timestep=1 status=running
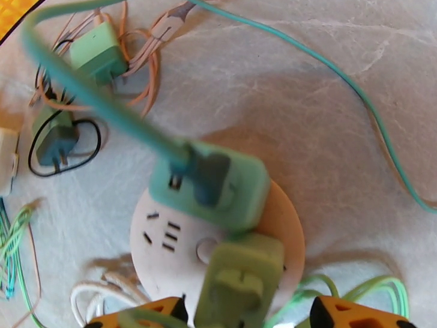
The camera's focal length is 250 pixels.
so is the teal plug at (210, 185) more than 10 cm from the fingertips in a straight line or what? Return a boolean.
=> false
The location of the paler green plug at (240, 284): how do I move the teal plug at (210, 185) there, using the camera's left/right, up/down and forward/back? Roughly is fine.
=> 1 cm right, 3 cm down, 0 cm back
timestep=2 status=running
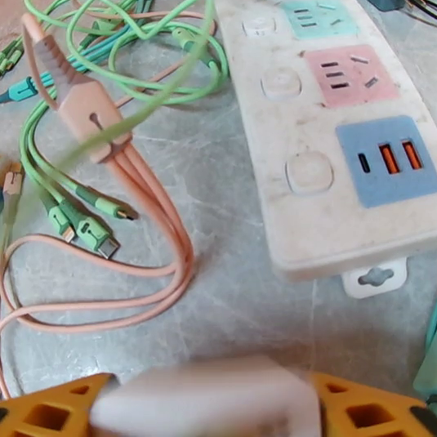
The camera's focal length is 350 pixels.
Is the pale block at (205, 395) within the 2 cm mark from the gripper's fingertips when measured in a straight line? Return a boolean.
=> false
